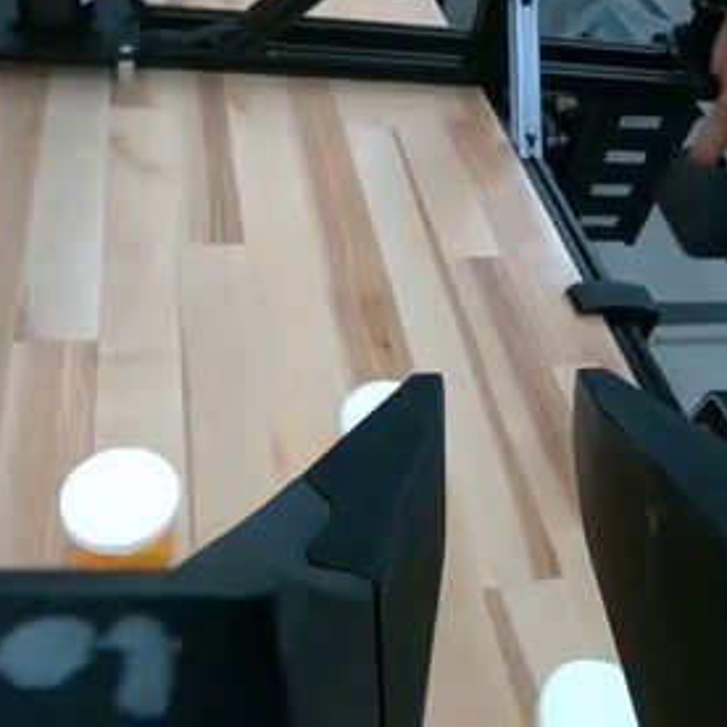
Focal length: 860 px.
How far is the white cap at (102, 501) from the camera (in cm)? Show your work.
True span ≈ 4.4 cm
Endpoints: (59, 501), (177, 501)
Span in pixels = 177 - 59 = 118 px
Distance = focal length * true span / span in pixels = 860 * 4.4 / 118 = 32.1 cm
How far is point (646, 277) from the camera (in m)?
2.03
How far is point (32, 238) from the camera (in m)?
0.52
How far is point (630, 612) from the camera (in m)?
0.09
